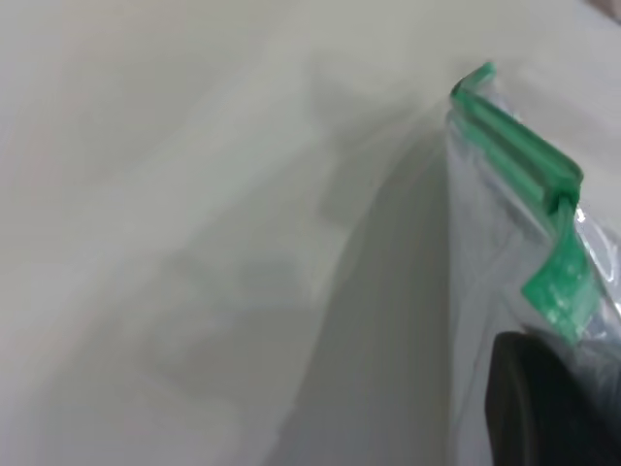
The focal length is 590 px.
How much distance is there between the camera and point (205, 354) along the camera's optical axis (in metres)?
0.230

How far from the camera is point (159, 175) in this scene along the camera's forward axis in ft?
0.908

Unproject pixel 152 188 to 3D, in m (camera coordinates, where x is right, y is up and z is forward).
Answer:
(-0.075, 0.023, 0.271)

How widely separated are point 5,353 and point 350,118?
22.8 cm

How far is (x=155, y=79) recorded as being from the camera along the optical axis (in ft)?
1.037

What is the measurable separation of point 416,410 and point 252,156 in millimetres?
149

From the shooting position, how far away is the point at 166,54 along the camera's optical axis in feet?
1.086

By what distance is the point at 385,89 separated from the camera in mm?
390

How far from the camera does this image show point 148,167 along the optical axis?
277 mm

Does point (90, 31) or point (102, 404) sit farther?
point (90, 31)

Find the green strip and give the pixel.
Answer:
(528, 160)

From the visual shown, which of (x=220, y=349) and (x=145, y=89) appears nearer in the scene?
(x=220, y=349)

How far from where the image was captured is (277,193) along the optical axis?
29.8cm

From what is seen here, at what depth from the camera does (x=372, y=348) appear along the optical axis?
0.260 meters

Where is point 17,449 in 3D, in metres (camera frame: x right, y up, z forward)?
(-0.094, -0.066, 0.188)

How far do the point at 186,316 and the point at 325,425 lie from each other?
0.228ft

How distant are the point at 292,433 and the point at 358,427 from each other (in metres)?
0.028
